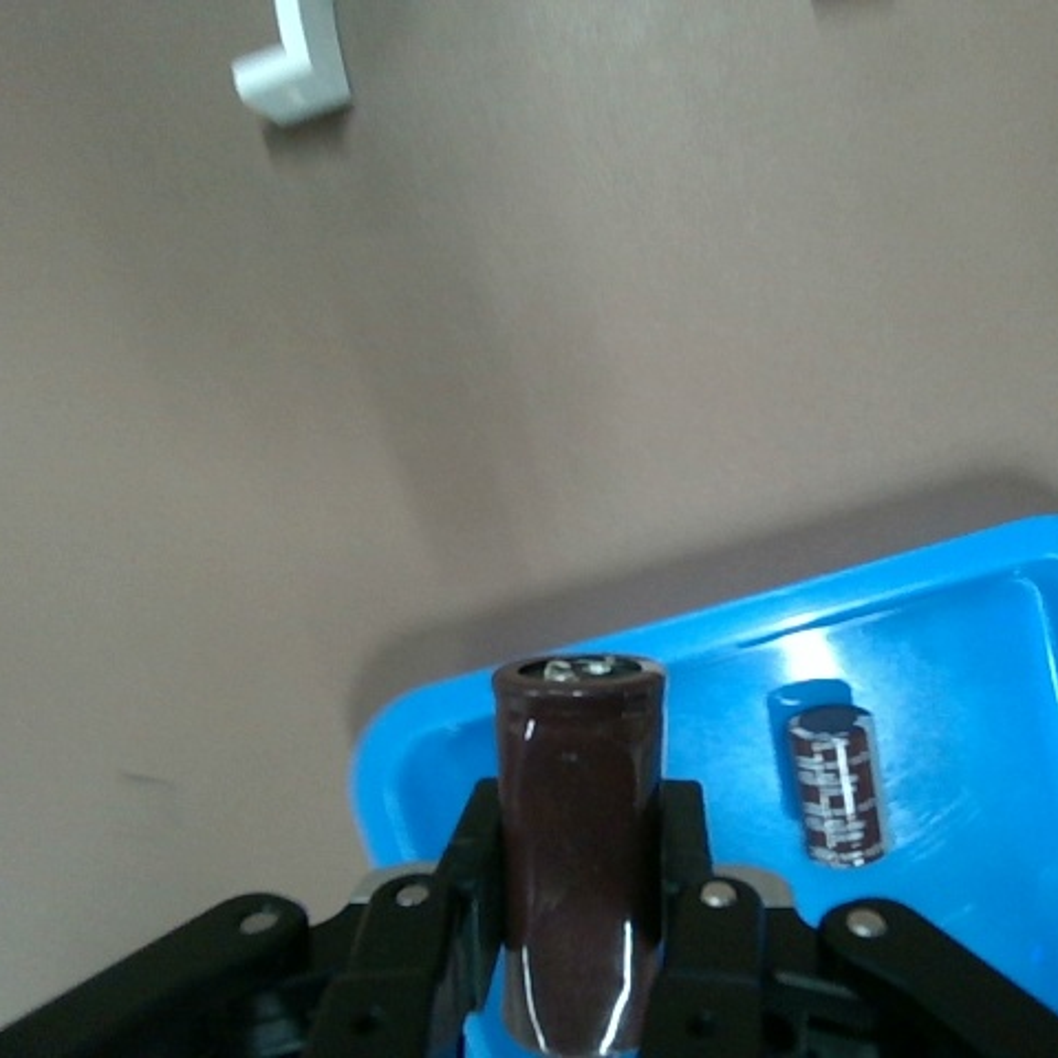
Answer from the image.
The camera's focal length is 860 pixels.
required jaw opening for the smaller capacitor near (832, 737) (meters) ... 0.025
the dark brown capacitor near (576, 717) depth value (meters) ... 0.134
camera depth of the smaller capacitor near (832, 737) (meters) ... 0.270
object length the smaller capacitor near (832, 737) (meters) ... 0.051
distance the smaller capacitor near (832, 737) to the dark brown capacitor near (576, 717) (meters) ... 0.157
